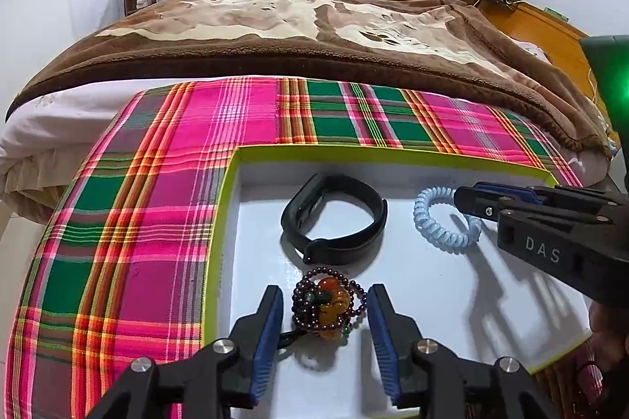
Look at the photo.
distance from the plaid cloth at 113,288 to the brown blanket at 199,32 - 668mm
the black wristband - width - 51mm
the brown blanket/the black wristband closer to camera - The black wristband
